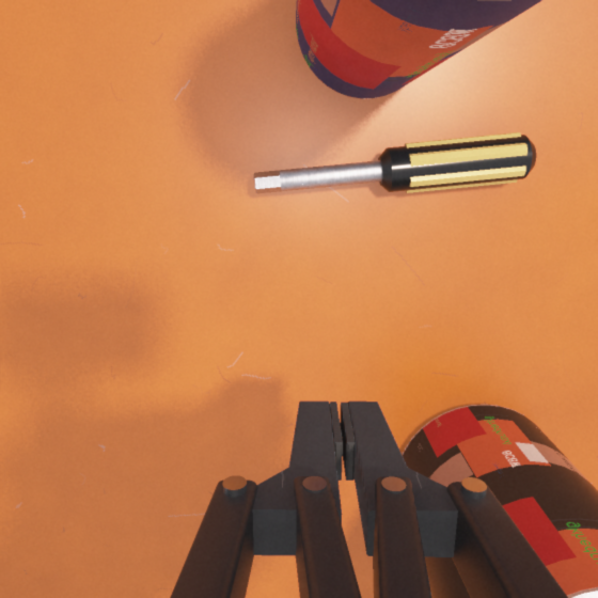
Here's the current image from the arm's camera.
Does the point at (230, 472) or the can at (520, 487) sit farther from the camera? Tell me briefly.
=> It's the point at (230, 472).
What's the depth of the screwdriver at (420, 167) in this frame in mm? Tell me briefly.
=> Close to 188mm.
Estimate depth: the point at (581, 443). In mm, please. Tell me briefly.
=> The point at (581, 443) sits about 241mm away.
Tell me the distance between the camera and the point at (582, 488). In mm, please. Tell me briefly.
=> About 175mm from the camera.
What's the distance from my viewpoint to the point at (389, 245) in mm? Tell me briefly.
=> The depth is 214mm.
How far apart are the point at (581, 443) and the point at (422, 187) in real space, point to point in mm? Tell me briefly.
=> Looks like 149mm.
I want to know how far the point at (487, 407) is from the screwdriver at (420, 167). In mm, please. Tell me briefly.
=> Close to 112mm.
